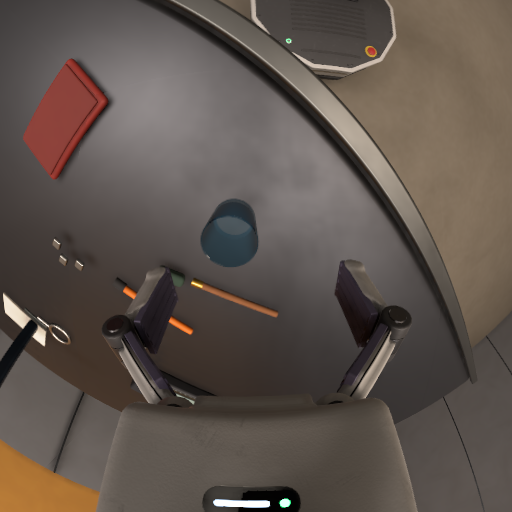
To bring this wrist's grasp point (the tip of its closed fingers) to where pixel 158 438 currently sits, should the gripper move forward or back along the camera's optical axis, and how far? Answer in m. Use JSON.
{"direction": "back", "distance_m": 0.095}

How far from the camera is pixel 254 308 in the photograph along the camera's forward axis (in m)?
0.341

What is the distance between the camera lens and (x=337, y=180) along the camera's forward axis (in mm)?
257

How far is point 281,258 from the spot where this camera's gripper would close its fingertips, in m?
0.178

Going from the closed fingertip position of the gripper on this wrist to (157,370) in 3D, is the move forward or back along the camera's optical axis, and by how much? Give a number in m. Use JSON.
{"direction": "back", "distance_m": 0.064}

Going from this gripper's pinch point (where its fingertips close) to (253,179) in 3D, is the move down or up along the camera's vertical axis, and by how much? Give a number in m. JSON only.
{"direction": "up", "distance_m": 0.100}

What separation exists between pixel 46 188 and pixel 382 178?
449 mm

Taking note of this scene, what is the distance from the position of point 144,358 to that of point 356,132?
0.248m

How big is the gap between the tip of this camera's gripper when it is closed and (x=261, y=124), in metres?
0.178

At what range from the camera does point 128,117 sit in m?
0.214

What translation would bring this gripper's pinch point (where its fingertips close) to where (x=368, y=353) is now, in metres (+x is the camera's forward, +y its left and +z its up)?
(-0.062, -0.041, -0.021)

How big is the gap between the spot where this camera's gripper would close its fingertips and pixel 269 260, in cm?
17.7

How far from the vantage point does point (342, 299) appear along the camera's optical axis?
126 millimetres

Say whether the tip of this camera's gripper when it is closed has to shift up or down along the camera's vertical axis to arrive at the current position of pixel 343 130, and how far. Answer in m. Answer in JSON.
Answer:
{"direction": "up", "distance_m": 0.138}

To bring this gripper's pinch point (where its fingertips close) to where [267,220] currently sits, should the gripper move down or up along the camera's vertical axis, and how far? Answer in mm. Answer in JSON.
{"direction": "up", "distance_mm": 57}

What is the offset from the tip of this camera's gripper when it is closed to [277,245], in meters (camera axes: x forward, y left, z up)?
(0.165, -0.028, 0.028)

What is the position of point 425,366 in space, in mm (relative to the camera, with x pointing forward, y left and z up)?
(490, -466, -304)

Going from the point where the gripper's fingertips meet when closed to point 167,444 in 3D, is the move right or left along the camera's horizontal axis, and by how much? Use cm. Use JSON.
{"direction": "left", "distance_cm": 1.9}

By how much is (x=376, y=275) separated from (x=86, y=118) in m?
0.444

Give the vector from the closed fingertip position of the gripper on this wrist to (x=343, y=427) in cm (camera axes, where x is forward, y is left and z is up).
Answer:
(-9.4, -2.0, -2.5)
